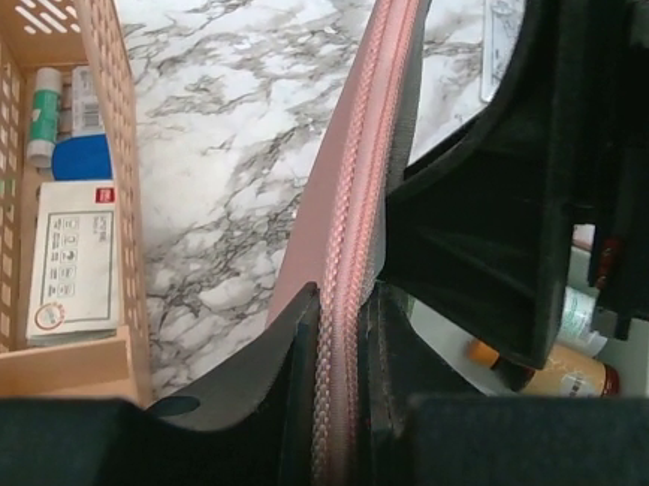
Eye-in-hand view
Query: depth of the white box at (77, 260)
Answer in centimetres. No need to be exact. Write numbers in words.
Result: Thirty-eight centimetres.
Query: lateral delta fingertips to the white box
Answer in centimetres. No need to be exact. Write numbers in words.
Result: Eighteen centimetres to the left.
